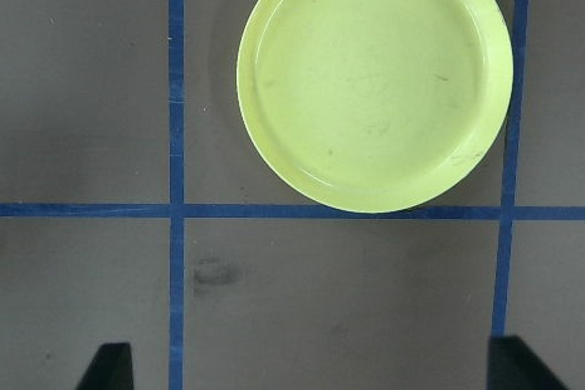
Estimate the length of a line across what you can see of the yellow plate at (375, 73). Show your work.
Actual size ≈ 18.7 cm
Edge pixels: (237, 72), (512, 72)
Size in the image = 512 − 237 = 275 px
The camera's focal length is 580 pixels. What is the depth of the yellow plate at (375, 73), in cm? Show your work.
Depth = focal length × actual size ÷ size in the image = 580 × 18.7 ÷ 275 = 39.4 cm
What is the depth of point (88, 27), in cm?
39.4
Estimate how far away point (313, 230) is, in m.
0.419
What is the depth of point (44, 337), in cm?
42.2
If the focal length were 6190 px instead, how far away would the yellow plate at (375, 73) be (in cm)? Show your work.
Depth = focal length × actual size ÷ size in the image = 6190 × 18.7 ÷ 275 = 420.9 cm
